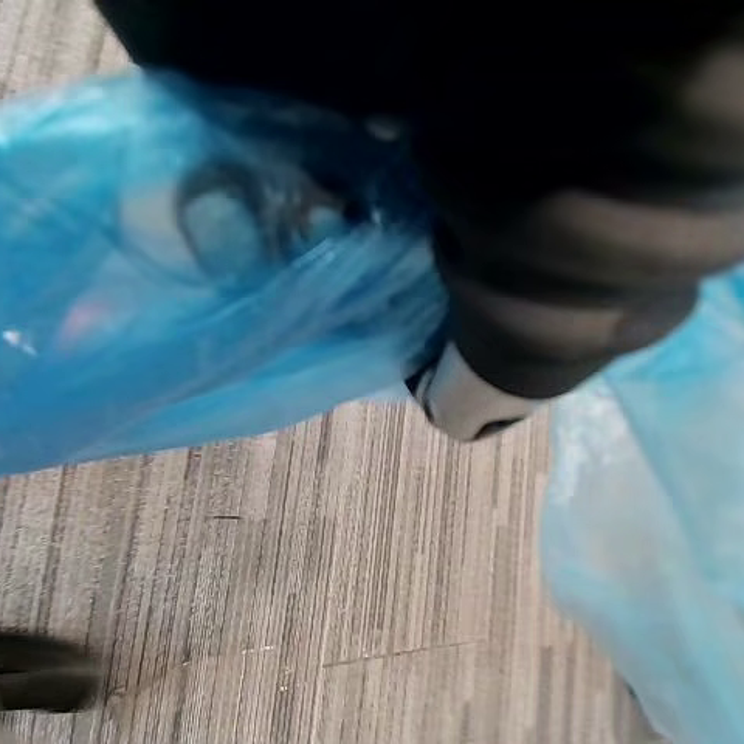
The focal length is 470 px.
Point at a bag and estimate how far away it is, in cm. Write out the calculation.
Position in the image: (113, 326)
Edges: (117, 77), (176, 447)
Span in the image = √((176 - 117)² + (447 - 77)²) = 375 px
Physical span ≈ 7.3 cm
Depth = focal length × physical span / span in the image = 470 × 7.3 / 375 = 9.1 cm
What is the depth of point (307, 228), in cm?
7.7
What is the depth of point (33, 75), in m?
0.483
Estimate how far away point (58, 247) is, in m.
0.075
